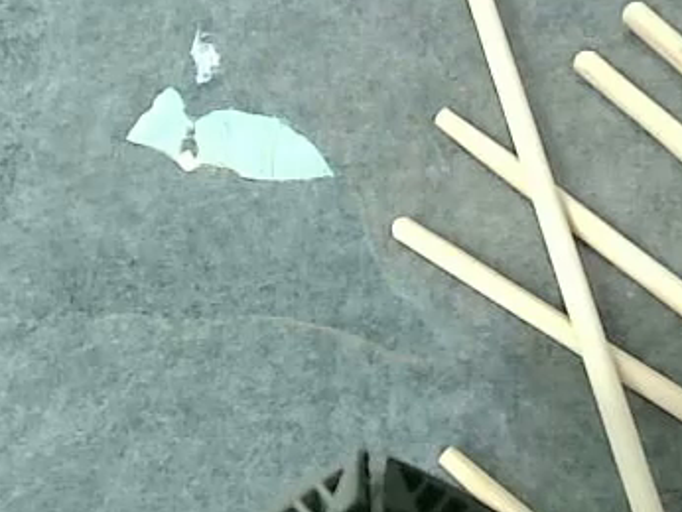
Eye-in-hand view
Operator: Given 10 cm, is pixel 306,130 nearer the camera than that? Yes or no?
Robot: no
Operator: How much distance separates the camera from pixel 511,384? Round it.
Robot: approx. 17 cm
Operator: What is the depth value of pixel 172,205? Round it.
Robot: approx. 20 cm
